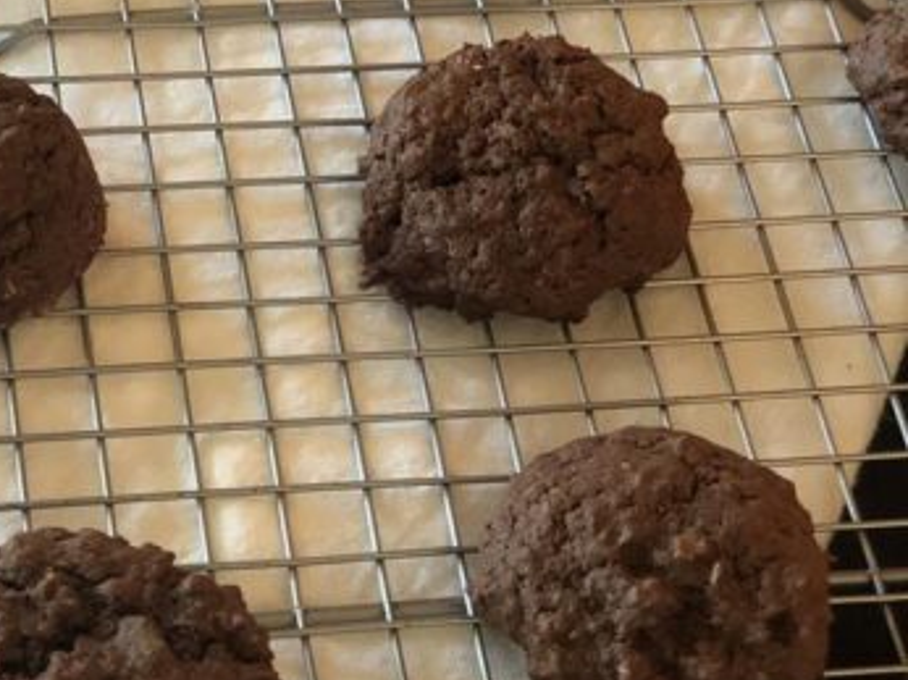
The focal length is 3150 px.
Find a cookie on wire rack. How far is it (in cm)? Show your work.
Pixel: (662, 589)
Edges: (505, 500), (820, 676)
Apparent span = √((820 − 505)² + (676 − 500)²) = 361 px
Real span ≈ 5.9 cm
Depth = focal length × real span / apparent span = 3150 × 5.9 / 361 = 51.5 cm
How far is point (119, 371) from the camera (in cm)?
54.5
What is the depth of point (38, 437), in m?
0.536
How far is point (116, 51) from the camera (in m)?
0.588
